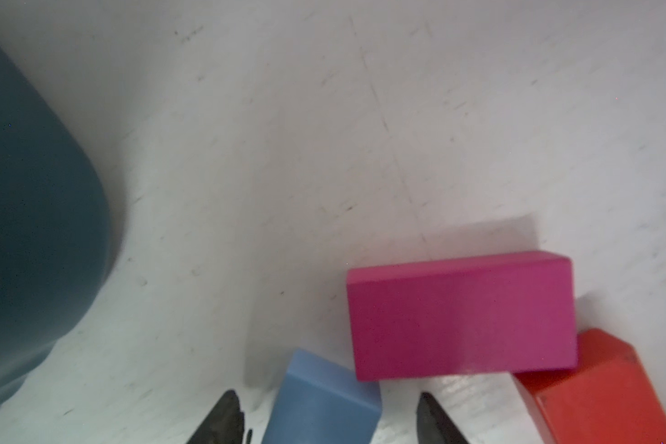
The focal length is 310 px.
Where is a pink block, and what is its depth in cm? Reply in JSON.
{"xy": [459, 315], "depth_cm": 8.3}
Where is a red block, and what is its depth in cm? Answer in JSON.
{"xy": [611, 427], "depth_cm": 8.4}
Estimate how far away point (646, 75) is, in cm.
8.6
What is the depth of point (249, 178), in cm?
9.9
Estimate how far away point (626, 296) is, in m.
0.093
